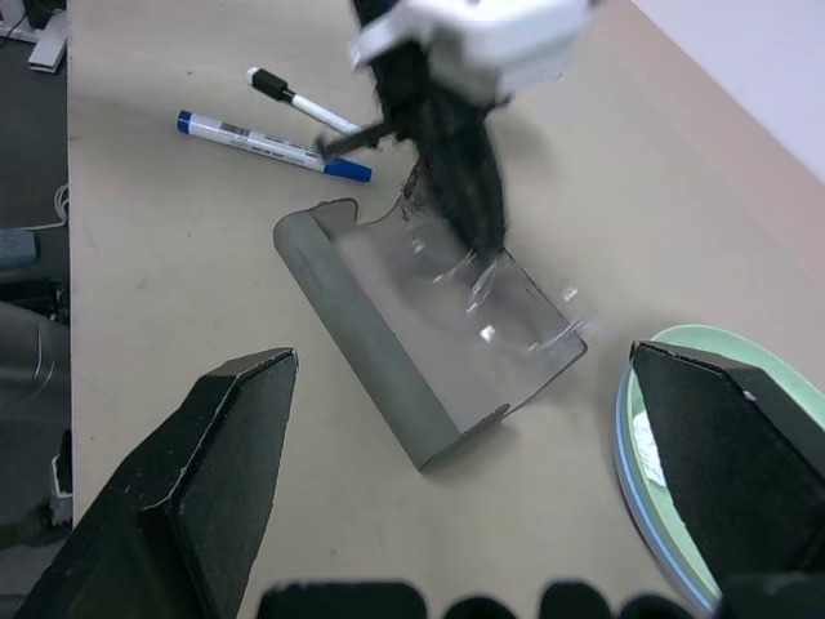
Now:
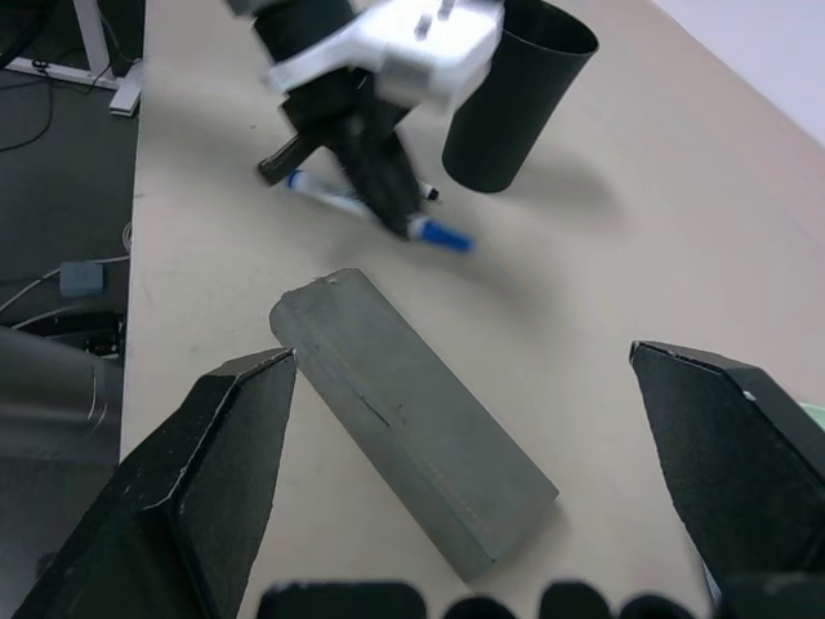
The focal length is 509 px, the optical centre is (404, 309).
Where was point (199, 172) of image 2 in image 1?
[141, 119]
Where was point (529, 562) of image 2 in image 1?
[469, 469]
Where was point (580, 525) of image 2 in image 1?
[514, 437]
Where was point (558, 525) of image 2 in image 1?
[495, 437]
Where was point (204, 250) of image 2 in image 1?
[151, 195]
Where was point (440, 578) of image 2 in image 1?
[389, 484]
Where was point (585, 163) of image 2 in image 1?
[523, 117]
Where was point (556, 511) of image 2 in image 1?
[493, 426]
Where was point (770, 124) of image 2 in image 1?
[694, 86]
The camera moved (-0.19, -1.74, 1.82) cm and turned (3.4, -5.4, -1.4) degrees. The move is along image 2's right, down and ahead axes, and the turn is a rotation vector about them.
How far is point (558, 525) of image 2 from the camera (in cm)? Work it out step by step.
In image 1: (495, 437)
Lens distortion: small
Without the rotation = (495, 437) rotated by (-3.4, 5.4, 1.4) degrees = (544, 476)
Shift in y = 476 - 525 = -49 px
Pixels from centre = 476 - 309 = 167 px
Depth = (focal length · move down - pixels from centre · move ahead) / shift = (509 · (-1.74) - 167 · 1.82) / (-49) = (-885.66 - 303.94) / (-49) = -1189.6 / (-49) = 24.3 cm
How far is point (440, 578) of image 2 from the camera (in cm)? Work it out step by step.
In image 1: (389, 484)
Lens distortion: small
Without the rotation = (389, 484) rotated by (-3.4, 5.4, 1.4) degrees = (432, 519)
Shift in y = 519 - 578 = -59 px
Pixels from centre = 519 - 309 = 210 px
Depth = (focal length · move down - pixels from centre · move ahead) / shift = (509 · (-1.74) - 210 · 1.82) / (-59) = (-885.66 - 382.2) / (-59) = -1267.86 / (-59) = 21.5 cm
